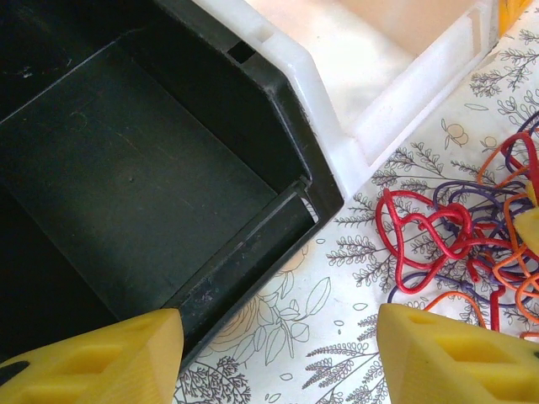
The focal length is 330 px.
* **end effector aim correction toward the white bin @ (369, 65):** Right 56 millimetres, up 61 millimetres.
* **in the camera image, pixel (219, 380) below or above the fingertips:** Below.
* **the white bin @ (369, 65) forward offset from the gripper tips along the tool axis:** 143 millimetres.
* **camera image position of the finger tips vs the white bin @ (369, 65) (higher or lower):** Lower.
